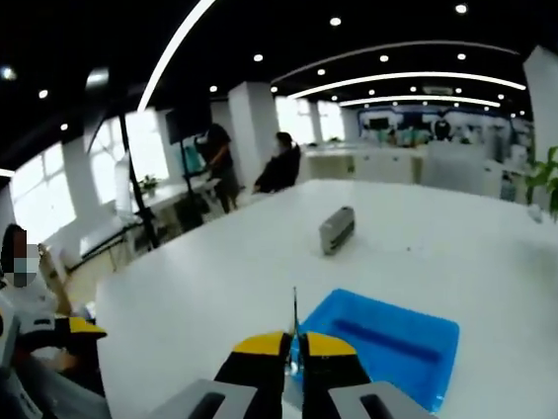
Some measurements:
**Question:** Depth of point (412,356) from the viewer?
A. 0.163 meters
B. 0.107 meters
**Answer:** A

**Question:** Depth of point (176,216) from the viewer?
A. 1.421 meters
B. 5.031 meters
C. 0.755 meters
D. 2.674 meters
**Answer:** D

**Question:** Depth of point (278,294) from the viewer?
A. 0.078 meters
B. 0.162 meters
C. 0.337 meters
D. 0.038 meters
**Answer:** C

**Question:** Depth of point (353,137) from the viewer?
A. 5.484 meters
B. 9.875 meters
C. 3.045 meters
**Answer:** A

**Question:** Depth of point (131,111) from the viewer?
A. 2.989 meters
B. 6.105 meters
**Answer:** A

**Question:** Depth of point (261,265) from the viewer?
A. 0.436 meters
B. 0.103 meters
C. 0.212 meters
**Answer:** A

